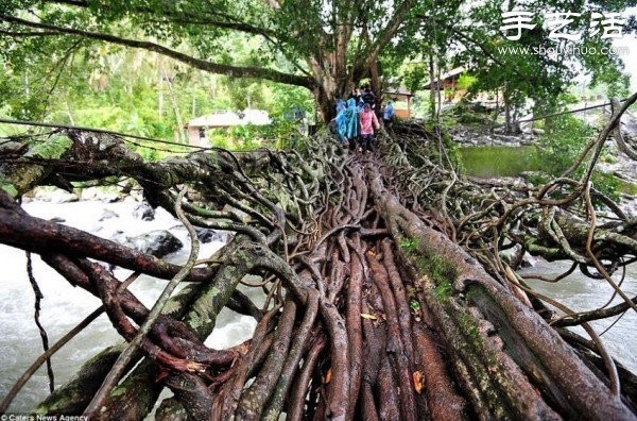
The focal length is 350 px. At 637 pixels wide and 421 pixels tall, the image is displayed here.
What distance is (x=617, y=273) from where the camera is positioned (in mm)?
4273

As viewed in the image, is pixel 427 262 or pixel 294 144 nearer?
pixel 427 262

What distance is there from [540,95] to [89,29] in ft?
24.9

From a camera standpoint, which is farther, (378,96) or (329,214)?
(378,96)

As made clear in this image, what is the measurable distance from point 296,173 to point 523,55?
5.09 metres

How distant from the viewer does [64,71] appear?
251 inches

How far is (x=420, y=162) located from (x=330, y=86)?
9.71 feet

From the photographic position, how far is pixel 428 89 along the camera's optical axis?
16844 mm

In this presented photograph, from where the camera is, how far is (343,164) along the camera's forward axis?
4.72m

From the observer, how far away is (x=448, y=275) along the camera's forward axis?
1.46 meters

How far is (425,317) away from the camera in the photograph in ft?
4.77

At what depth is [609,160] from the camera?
33.0ft

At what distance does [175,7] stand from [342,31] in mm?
3062

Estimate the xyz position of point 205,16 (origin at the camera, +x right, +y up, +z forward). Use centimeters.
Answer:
(-172, 295, 529)

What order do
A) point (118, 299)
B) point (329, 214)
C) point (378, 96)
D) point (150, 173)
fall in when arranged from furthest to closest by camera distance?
point (378, 96), point (329, 214), point (150, 173), point (118, 299)

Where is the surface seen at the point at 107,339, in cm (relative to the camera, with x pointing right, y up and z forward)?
(-203, -124, 335)

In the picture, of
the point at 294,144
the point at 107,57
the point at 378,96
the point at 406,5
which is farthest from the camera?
the point at 107,57

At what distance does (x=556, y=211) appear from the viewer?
1.81 m

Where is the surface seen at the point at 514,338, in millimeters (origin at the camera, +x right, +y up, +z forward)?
(584, -382, 1037)

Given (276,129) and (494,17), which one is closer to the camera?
(494,17)

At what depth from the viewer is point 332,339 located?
1.21 m

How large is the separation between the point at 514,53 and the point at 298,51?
3756 millimetres

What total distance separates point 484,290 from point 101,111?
16315 millimetres
